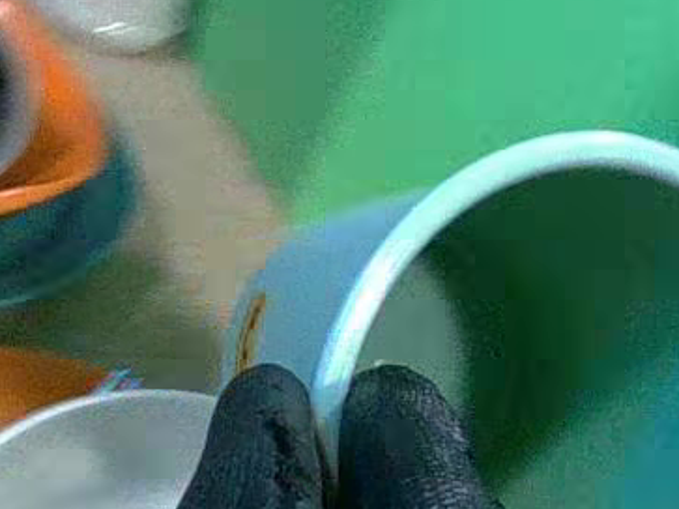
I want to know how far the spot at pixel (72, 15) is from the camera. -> 51.9 centimetres.
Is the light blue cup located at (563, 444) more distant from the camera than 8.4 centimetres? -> Yes.
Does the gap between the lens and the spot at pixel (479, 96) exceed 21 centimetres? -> Yes.
